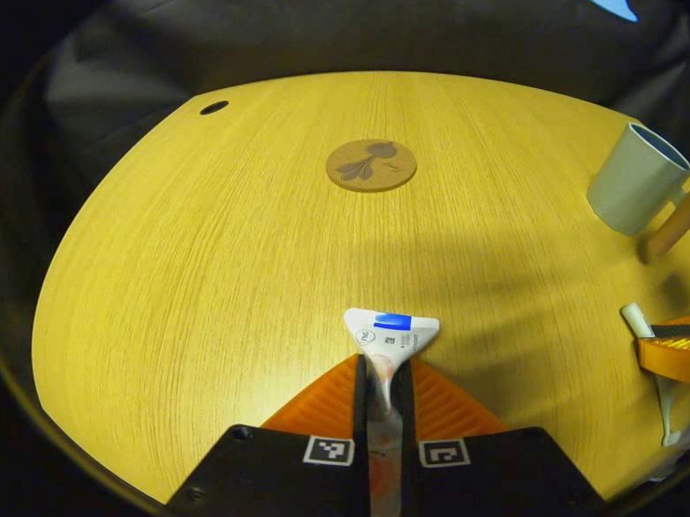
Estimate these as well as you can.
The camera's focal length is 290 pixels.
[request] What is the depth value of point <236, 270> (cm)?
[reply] Approximately 20.1cm
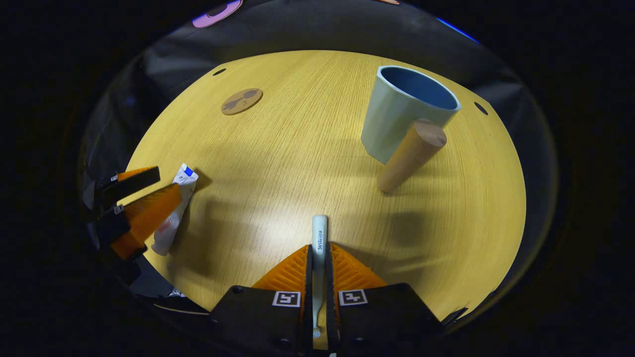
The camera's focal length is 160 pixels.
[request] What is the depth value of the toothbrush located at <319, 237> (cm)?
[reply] Approximately 13.8cm
